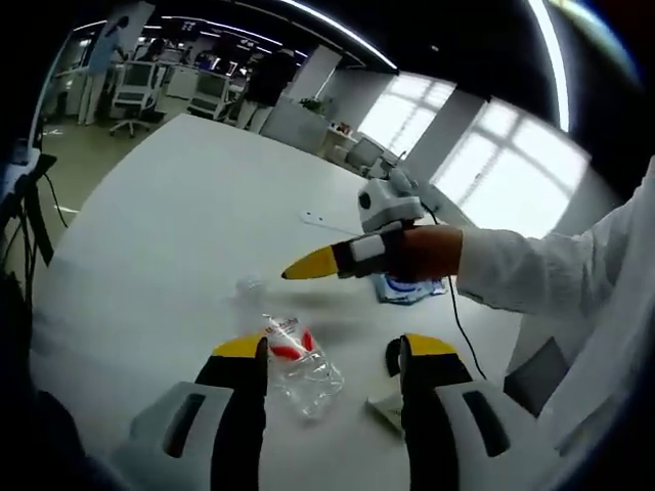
<question>Give me the depth of the pale folded paper at pixel (x=387, y=408). Report lengths in inches. No need to be exact. Say it as you would aloud.</question>
<answer>Eight inches</answer>
<question>Find the real distance, not the image one, between the flat white strip at pixel (x=325, y=219) and the surface at (x=470, y=104). Report lengths in inches. No need to be exact. Say it as you would aloud.</question>
<answer>One hundred thirty-one inches</answer>
<question>Depth check: which is nearer the camera, the small blue-and-white packet at pixel (x=409, y=289) or the surface at (x=380, y=167)?</question>
<answer>The small blue-and-white packet at pixel (x=409, y=289)</answer>
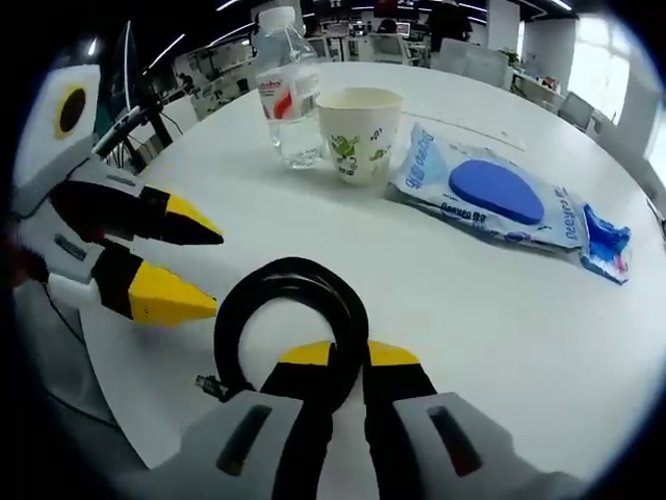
<question>Give me the depth of the cup at pixel (x=359, y=133). Report lengths in inches. No need to be exact. Say it as you would aloud.</question>
<answer>Six inches</answer>
<question>Find the real distance, not the image one, between the worktop at pixel (x=312, y=240) and the bottle at pixel (x=288, y=89). Report lengths in inches. No need to be exact. Say it as you would aloud.</question>
<answer>Five inches</answer>
<question>Depth check: which is nearer the camera, the blue packet at pixel (x=500, y=193) or the surface at (x=274, y=351)?</question>
<answer>The surface at (x=274, y=351)</answer>
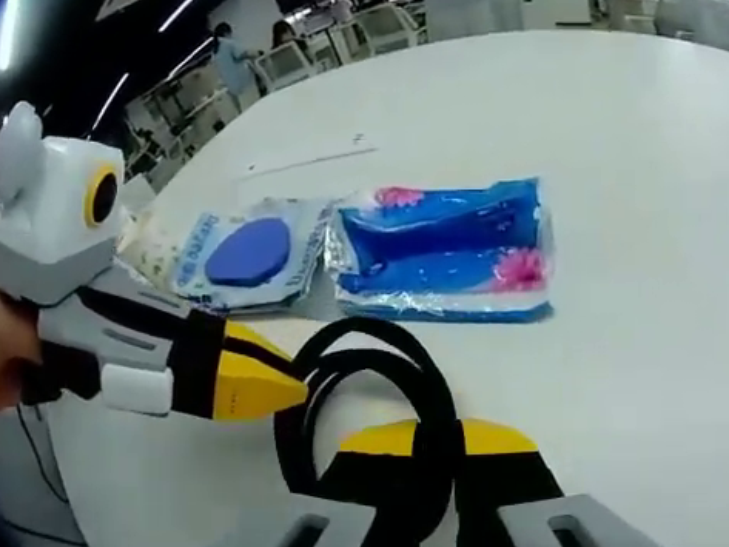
<question>Give me the depth of the surface at (x=275, y=97). Report lengths in inches. No need to be exact. Say it as you would aloud.</question>
<answer>Thirty-six inches</answer>
<question>Find the real distance, not the image one, between the surface at (x=318, y=216) and the surface at (x=211, y=463). Report lengths in inches. No need to be exact. Say it as you would aloud.</question>
<answer>Eight inches</answer>
<question>Depth check: which is nearer the camera, the surface at (x=222, y=402) or the blue wrapped packet at pixel (x=438, y=247)?</question>
<answer>The surface at (x=222, y=402)</answer>
